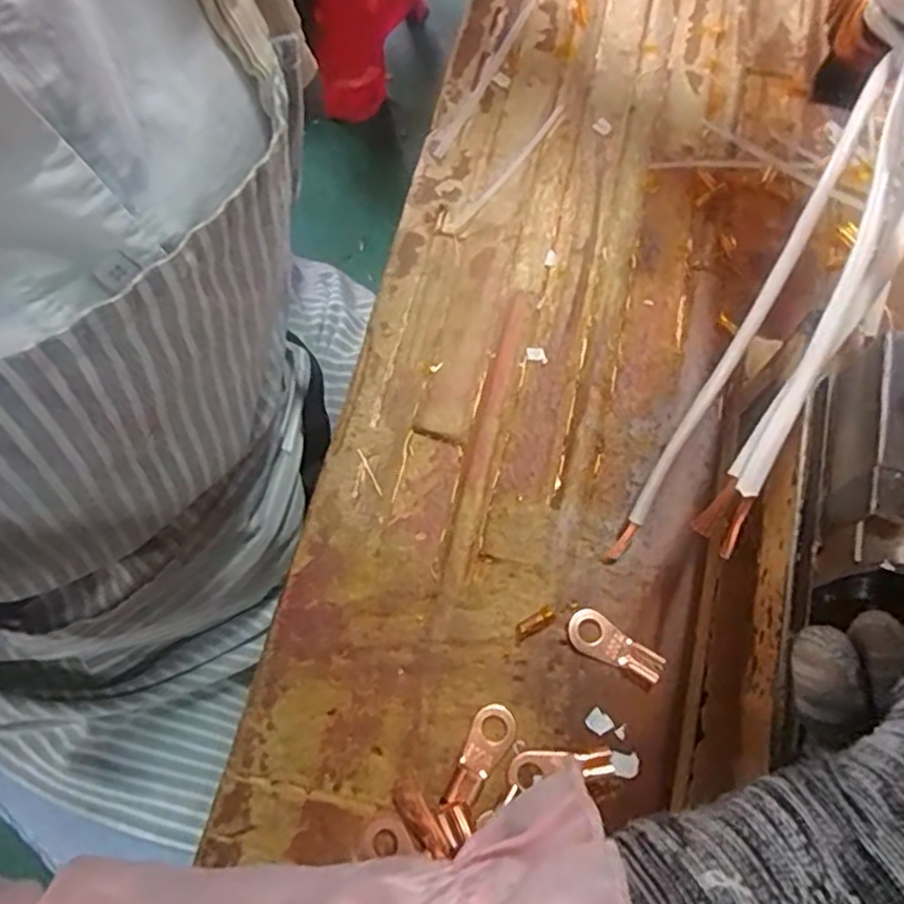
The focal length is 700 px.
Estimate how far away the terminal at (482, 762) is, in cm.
27.8
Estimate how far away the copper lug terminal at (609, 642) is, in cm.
29.5
